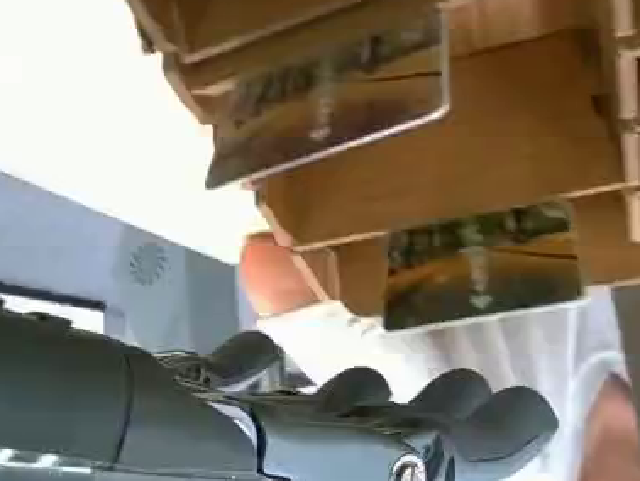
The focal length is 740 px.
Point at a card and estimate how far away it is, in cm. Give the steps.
Pixel: (347, 97)
Edge pixels: (215, 142), (447, 61)
Size in the image = √((447 − 215)² + (142 − 61)²) = 246 px
Real size ≈ 5.4 cm
Distance from the camera = focal length × real size / size in the image = 740 × 5.4 / 246 = 16.2 cm
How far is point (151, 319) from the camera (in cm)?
149.4
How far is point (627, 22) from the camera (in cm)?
16.0
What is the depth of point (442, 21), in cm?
15.4
